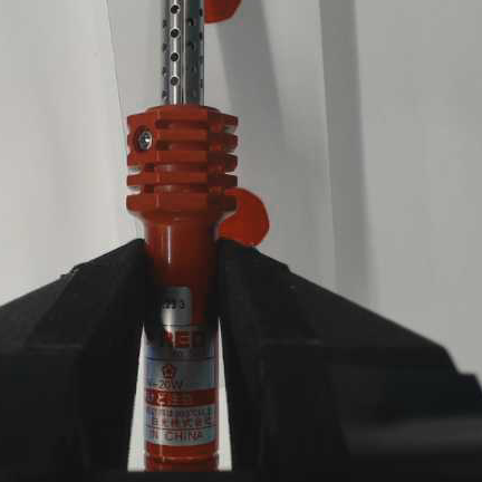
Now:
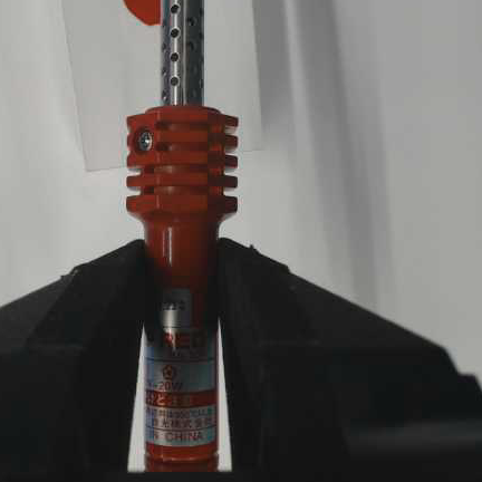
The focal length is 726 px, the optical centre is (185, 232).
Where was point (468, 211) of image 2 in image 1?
out of view
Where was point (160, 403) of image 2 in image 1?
moved
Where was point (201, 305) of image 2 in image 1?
moved
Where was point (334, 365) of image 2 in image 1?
on the gripper
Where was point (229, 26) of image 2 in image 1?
[305, 239]
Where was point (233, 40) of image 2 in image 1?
[309, 253]
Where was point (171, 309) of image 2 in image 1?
moved
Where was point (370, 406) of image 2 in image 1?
on the gripper
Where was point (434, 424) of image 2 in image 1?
on the gripper
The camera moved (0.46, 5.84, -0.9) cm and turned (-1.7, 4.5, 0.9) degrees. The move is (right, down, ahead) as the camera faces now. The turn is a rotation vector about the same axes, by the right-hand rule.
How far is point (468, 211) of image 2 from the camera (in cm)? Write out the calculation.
Match in image 1: out of view, so can't triangulate
Estimated depth ≈ 25.4 cm
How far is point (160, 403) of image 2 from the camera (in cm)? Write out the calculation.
Match in image 1: it moved, so can't triangulate
Estimated depth ≈ 15.5 cm
